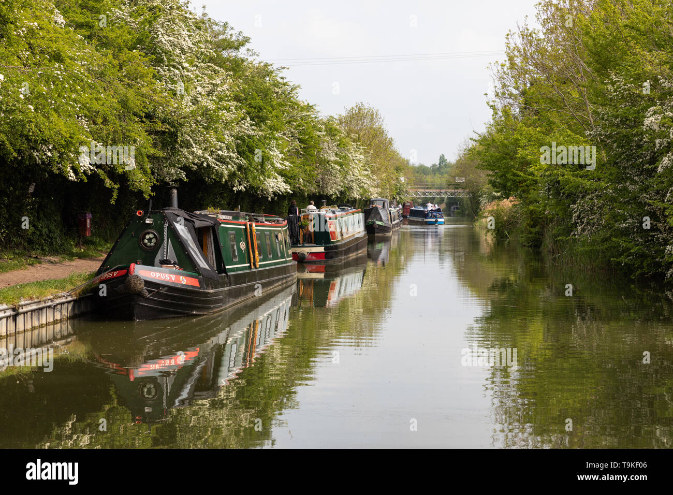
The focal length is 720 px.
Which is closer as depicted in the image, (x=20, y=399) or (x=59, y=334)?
(x=20, y=399)

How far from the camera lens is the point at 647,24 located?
16.3 m

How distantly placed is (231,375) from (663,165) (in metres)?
9.54

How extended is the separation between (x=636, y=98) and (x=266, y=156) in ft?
52.2

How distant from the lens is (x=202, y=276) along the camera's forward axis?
14.1m

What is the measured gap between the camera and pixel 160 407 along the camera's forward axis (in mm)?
7922

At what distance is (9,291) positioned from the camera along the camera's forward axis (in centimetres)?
1142

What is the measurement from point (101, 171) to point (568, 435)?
12760mm

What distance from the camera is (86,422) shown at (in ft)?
23.9

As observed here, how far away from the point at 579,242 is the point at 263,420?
1777cm

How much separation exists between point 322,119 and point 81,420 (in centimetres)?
4244

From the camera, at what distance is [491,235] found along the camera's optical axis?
155ft

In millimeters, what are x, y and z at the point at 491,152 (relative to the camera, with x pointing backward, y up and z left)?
(-32219, 4230, -6904)

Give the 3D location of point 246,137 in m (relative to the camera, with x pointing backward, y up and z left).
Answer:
(-26.81, 4.06, 3.35)

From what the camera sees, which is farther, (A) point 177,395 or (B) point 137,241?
(B) point 137,241

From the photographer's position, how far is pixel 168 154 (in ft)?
68.0

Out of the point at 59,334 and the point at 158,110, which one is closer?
the point at 59,334

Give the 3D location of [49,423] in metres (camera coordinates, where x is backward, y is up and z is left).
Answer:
(-7.18, -1.75, 2.84)

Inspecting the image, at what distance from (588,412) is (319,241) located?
21.2 meters

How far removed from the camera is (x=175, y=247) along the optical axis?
14.1m

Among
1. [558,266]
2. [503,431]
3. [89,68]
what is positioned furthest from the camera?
[558,266]

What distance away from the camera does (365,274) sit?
80.3 ft

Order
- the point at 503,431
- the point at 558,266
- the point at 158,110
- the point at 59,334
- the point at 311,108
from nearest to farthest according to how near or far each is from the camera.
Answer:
the point at 503,431 < the point at 59,334 < the point at 158,110 < the point at 558,266 < the point at 311,108
